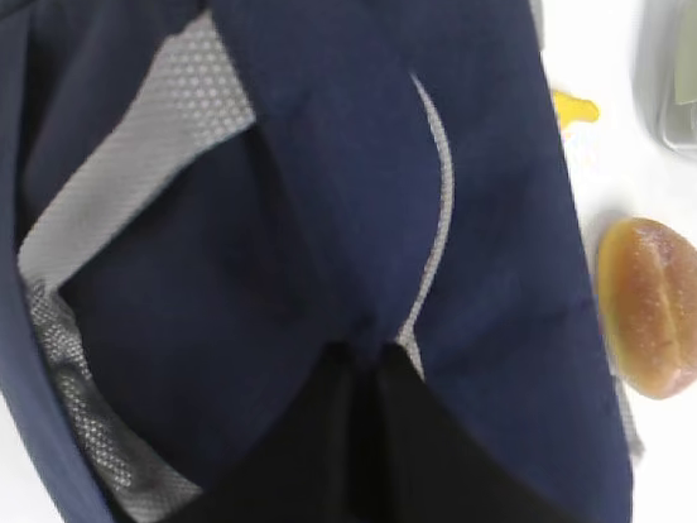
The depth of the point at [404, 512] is 0.066 metres.
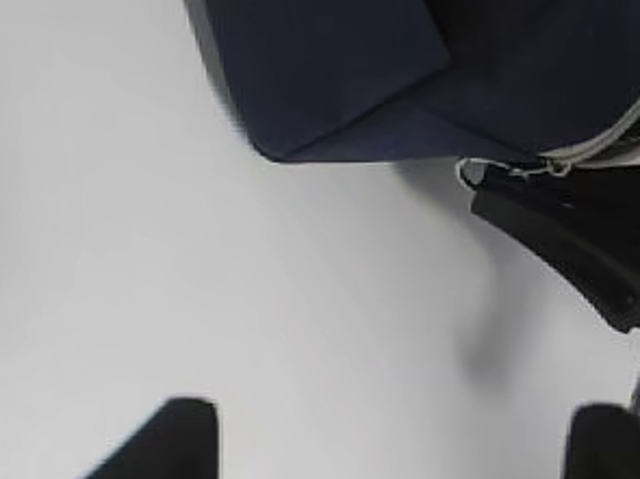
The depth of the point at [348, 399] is 0.411 metres.
